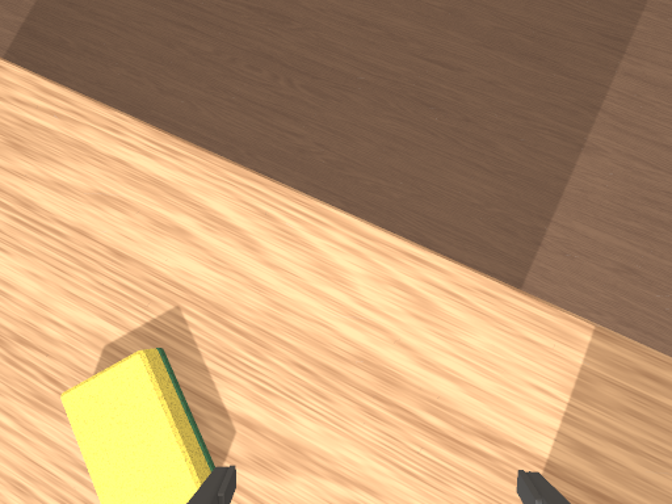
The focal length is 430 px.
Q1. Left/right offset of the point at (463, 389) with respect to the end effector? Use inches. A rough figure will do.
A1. right: 2in

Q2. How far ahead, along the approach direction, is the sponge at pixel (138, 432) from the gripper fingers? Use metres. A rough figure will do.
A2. 0.08m

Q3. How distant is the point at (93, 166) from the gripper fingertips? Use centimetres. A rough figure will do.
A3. 27cm

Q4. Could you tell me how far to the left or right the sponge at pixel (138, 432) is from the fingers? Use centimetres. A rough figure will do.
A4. left: 12cm

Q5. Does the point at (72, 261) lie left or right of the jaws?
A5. left

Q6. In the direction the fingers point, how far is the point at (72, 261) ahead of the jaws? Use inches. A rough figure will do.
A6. 6in

